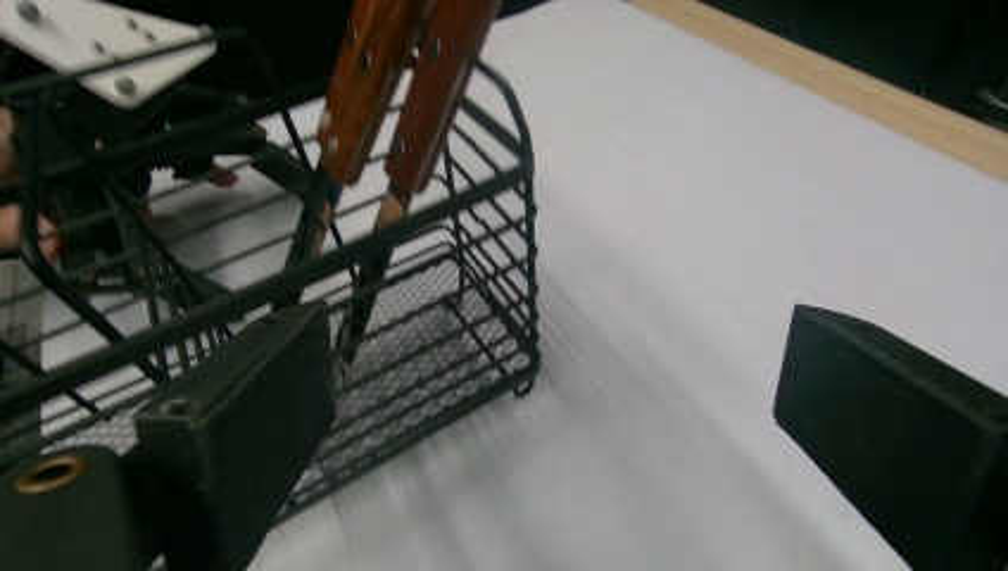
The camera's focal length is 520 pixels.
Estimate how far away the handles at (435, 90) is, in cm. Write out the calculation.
Real span ~ 1.4 cm
Opposite edges: (411, 81), (460, 100)
Apparent span = sqrt((460 - 411)**2 + (100 - 81)**2) = 53 px
Depth = focal length * real span / apparent span = 520 * 1.4 / 53 = 13.7 cm
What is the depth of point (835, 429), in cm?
7.7
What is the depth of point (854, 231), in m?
0.283
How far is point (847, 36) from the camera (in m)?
1.268
